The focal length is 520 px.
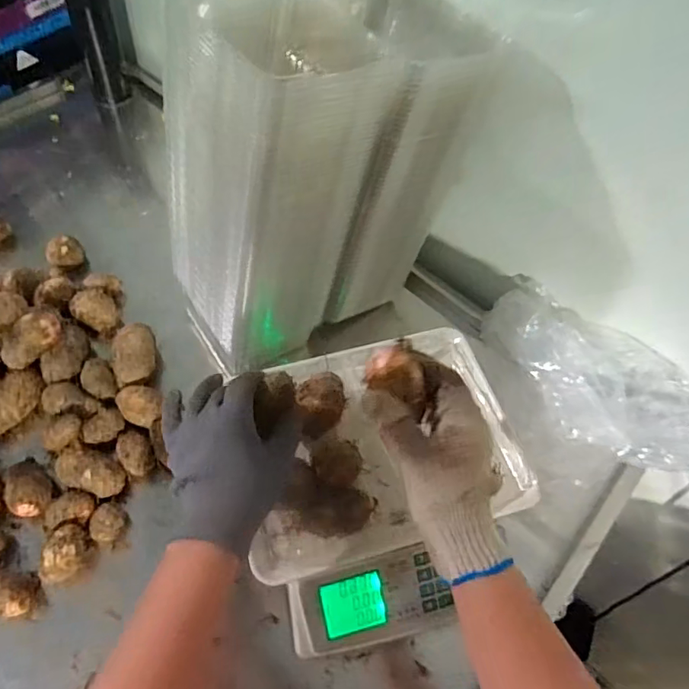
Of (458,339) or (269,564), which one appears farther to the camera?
(458,339)

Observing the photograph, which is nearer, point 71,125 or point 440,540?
point 440,540

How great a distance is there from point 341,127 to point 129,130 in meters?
0.67

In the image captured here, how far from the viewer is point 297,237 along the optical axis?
486 millimetres

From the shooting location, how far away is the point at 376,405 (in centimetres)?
36.8

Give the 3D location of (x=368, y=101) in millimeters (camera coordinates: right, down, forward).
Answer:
(18, -192, 418)

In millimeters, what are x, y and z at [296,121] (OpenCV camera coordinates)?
(-36, -163, 383)

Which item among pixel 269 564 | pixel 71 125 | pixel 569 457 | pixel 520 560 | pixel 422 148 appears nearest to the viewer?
pixel 269 564

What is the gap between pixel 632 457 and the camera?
0.62 metres

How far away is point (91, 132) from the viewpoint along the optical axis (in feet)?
3.23

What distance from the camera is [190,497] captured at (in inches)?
14.39

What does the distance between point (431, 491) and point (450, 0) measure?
457mm

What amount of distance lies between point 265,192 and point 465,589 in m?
0.33

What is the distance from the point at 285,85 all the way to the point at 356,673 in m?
0.52

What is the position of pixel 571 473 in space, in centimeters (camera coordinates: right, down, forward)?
(26.5, 15.3, 63.6)

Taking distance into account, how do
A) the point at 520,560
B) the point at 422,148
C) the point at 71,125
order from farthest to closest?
the point at 71,125 > the point at 520,560 > the point at 422,148

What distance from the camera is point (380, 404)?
368mm

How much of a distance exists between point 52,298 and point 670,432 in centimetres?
72.0

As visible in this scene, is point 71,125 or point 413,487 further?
point 71,125

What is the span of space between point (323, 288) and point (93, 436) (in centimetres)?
30.1

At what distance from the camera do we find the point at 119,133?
921 millimetres

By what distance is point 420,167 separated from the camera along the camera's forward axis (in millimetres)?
537

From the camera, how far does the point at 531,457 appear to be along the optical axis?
621 mm
